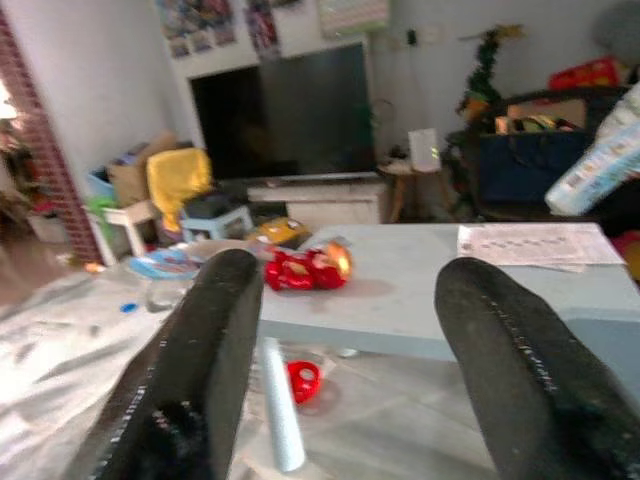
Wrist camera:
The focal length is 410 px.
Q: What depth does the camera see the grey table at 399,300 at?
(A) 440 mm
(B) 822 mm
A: B
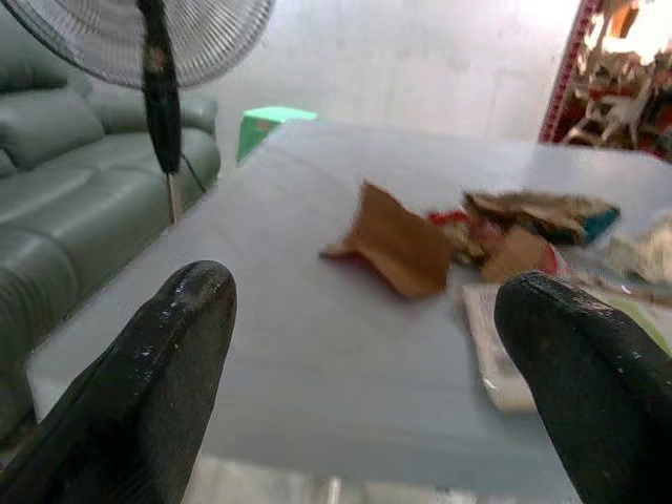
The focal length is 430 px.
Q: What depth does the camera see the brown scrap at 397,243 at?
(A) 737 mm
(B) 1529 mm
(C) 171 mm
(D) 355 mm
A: D
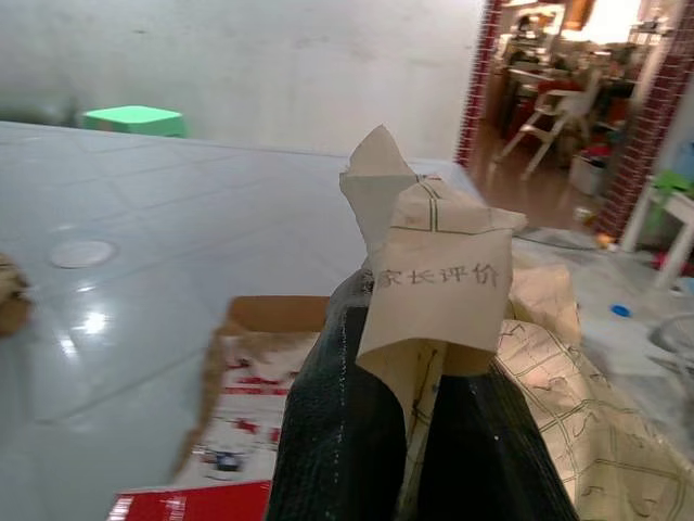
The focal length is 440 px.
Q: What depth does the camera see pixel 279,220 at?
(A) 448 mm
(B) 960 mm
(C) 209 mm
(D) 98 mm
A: A
